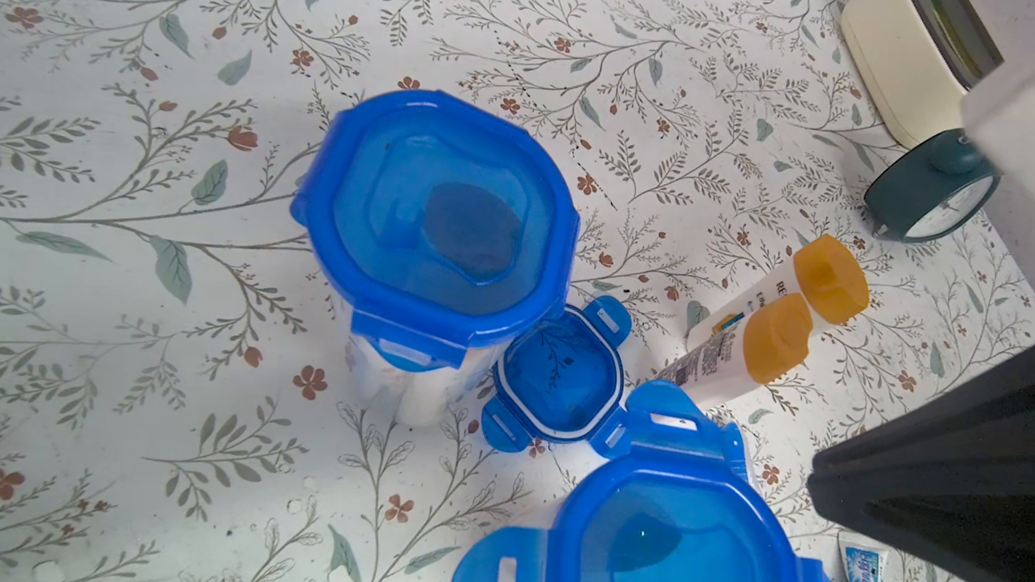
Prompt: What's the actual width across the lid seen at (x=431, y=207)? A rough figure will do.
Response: 3 in

